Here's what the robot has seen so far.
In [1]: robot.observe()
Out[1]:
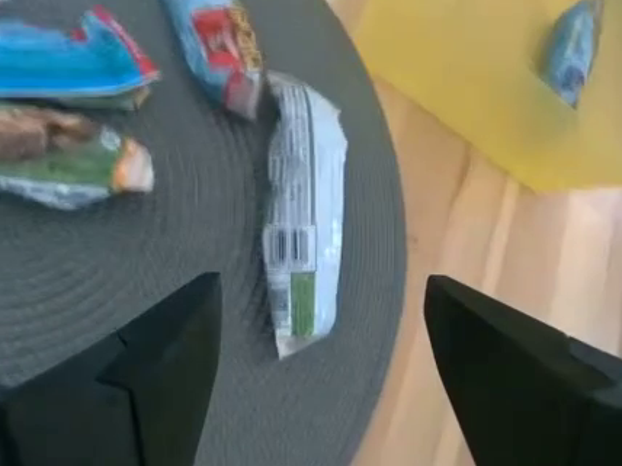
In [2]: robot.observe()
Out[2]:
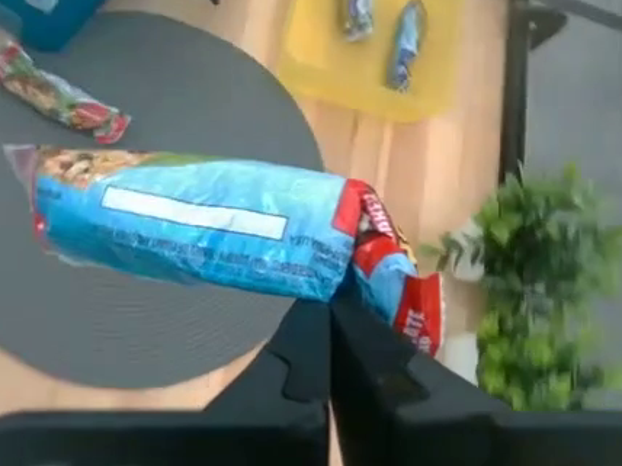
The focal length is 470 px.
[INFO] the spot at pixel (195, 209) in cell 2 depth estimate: 10cm
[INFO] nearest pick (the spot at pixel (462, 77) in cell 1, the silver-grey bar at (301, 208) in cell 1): The silver-grey bar at (301, 208) in cell 1
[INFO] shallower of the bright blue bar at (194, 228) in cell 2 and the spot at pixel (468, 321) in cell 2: The bright blue bar at (194, 228) in cell 2
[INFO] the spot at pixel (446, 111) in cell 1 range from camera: 28cm
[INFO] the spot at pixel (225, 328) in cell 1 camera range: 20cm
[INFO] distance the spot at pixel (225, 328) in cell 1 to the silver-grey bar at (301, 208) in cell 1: 6cm
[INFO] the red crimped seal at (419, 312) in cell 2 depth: 10cm
